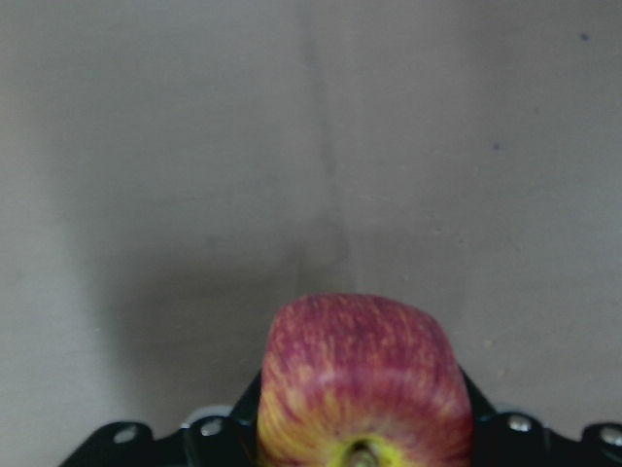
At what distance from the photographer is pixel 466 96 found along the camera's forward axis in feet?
0.55

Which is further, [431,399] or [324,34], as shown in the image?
[324,34]

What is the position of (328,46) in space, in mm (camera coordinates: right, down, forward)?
(3, -67, 163)

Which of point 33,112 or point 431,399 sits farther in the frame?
point 33,112

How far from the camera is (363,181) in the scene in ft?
0.57

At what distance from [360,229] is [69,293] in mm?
120

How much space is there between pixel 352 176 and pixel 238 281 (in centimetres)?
6.1

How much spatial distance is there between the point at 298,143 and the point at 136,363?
11.2 cm

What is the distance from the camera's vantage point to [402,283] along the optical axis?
7.08 inches

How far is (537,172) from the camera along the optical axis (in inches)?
6.75

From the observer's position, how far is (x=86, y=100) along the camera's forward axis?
168 mm

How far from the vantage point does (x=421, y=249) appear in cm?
17.7

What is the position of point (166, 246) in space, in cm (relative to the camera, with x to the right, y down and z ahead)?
(-6.0, 0.5, 17.8)

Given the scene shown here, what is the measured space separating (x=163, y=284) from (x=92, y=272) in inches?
1.13

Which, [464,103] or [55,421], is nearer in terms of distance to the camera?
[464,103]

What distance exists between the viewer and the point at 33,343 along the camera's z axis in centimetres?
18.7

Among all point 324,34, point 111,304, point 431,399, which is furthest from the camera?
point 111,304

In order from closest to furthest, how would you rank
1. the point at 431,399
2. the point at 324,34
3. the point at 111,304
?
the point at 431,399 < the point at 324,34 < the point at 111,304

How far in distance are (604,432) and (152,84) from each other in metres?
0.17

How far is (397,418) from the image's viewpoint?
0.11 metres

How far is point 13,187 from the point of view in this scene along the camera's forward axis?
0.17 meters

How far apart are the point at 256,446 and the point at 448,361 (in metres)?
0.05

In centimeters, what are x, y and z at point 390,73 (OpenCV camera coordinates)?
(2.6, -5.8, 16.5)
